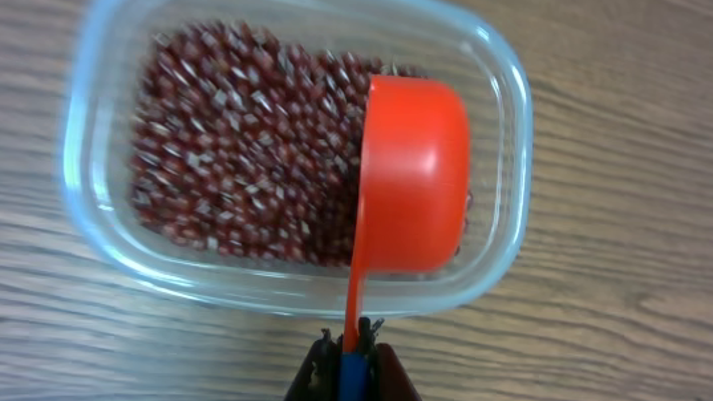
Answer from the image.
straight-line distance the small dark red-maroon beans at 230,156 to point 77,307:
9.7 centimetres
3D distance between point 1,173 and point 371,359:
19.1 centimetres
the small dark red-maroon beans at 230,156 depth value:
17.1 centimetres
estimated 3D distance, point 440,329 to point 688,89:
24.1 centimetres
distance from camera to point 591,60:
27.0 centimetres
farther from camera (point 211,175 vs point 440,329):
point 440,329
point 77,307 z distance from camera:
18.7 centimetres
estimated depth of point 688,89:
28.8 centimetres
